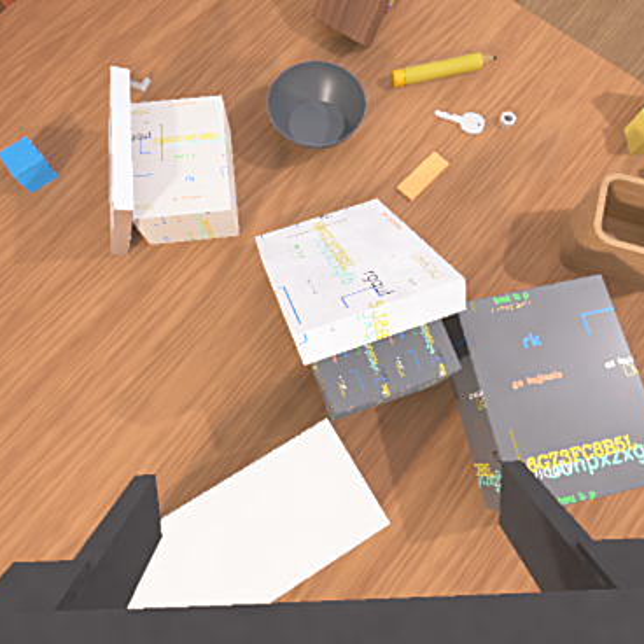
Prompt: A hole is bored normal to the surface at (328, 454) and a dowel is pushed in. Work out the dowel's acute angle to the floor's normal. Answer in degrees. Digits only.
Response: 0

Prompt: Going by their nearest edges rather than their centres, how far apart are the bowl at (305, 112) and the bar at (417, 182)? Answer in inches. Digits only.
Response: 3

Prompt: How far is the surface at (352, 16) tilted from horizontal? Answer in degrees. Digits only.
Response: 44

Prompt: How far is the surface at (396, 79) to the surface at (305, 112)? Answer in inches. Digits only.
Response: 5

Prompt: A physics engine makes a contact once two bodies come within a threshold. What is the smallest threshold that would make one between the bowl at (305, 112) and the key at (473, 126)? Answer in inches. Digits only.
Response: 4

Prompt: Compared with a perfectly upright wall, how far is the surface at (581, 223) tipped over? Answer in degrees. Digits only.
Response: 0

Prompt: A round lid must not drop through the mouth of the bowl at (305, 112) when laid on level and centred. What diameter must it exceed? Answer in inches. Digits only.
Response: 4

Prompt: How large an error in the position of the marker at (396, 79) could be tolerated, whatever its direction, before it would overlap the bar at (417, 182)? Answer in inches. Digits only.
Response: 4

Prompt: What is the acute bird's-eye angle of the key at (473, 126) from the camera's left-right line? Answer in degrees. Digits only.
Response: 20

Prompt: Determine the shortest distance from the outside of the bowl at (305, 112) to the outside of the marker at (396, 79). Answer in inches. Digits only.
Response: 2

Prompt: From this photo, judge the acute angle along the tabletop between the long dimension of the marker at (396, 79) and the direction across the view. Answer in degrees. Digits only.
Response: 15

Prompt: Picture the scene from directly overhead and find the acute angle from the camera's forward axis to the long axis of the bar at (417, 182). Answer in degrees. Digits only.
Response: 41

